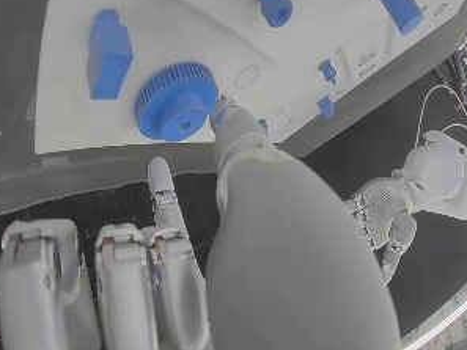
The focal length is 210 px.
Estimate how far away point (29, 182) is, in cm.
13.8
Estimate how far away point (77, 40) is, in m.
0.073
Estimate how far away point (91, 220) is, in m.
0.606
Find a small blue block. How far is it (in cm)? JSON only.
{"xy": [109, 54], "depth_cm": 6.6}
